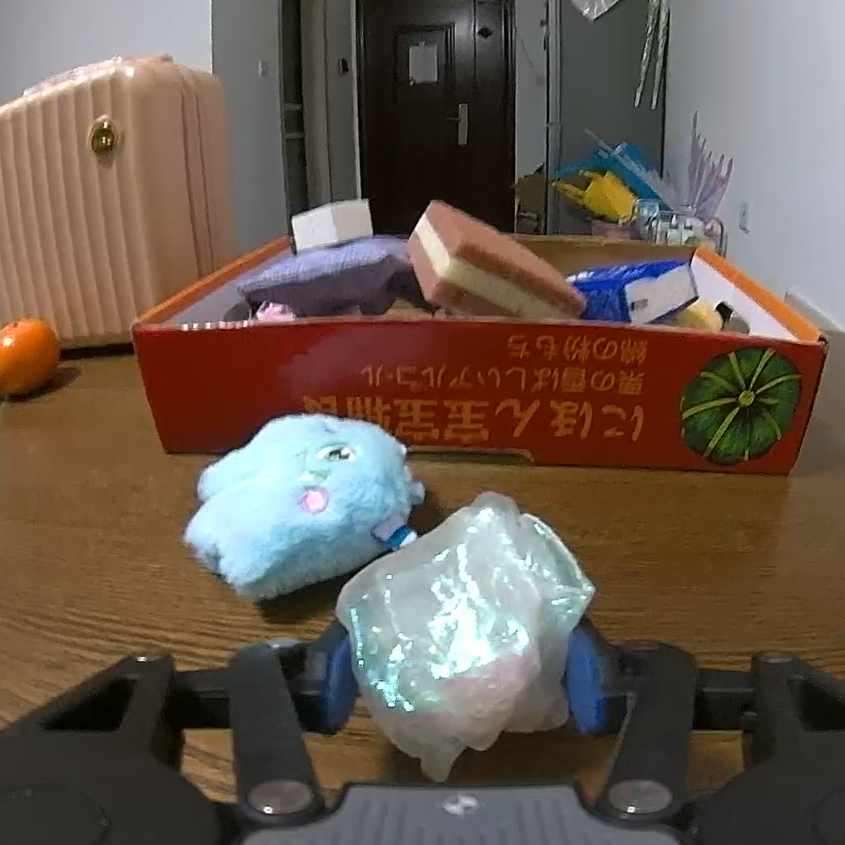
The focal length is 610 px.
The light blue plush toy at pixel (x=302, y=506) sits 7.8 in from the camera.
The distance separating the purple cushion at pixel (x=331, y=280) and the pink sponge at pixel (x=491, y=276) is roughly 3.3 in.
The purple cushion at pixel (x=331, y=280) is at a depth of 11.4 in.
To fit around the crumpled iridescent plastic bag at pixel (x=466, y=629), the fingers should spread 2.1 in.
Ranking the pink sponge at pixel (x=491, y=276) and the crumpled iridescent plastic bag at pixel (x=466, y=629) by depth, the farther comes out as the pink sponge.
